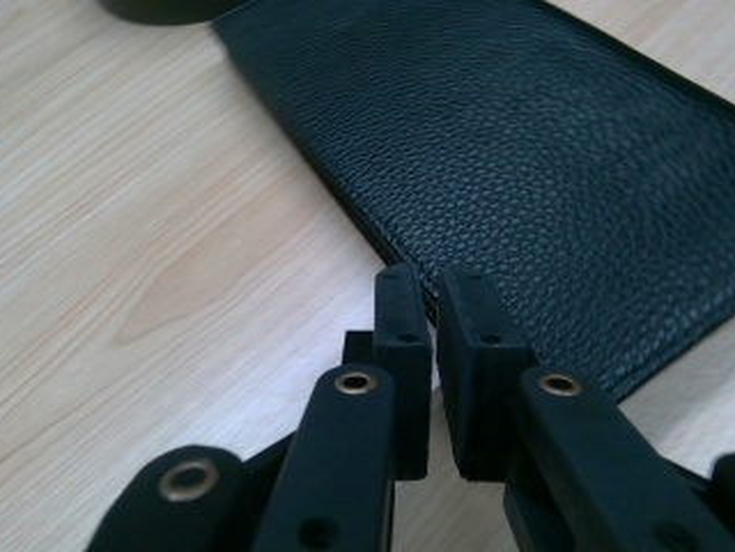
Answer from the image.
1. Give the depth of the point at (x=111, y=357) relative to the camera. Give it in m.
Roughly 0.14 metres.
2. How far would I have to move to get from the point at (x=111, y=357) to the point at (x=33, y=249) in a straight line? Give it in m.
approx 0.06 metres
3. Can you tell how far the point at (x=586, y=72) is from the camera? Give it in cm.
Approximately 15 centimetres.
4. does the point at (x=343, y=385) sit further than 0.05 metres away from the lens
yes
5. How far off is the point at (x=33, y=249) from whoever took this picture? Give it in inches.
Looks like 7 inches.
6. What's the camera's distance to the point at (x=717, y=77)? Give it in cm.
Somewhere near 15 centimetres.
